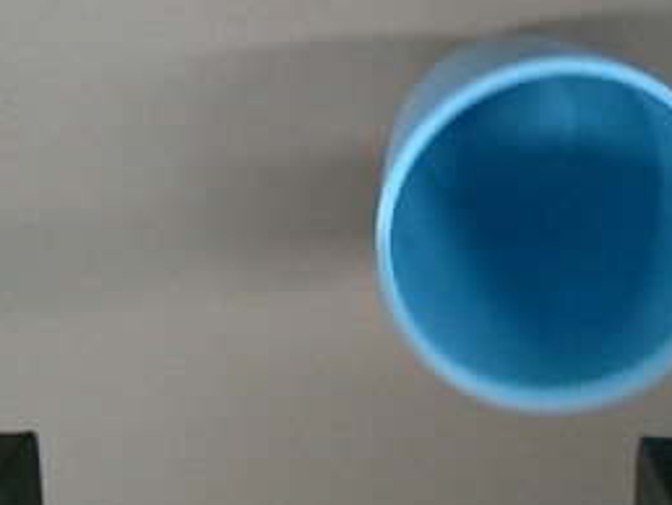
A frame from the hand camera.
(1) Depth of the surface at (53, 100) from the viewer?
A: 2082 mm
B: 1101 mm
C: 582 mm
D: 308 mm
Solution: D
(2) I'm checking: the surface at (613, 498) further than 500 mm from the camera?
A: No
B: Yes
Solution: A
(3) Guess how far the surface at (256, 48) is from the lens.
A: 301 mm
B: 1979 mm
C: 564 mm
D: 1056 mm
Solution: A
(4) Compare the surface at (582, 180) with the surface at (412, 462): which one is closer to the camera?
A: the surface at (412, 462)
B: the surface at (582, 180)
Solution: B
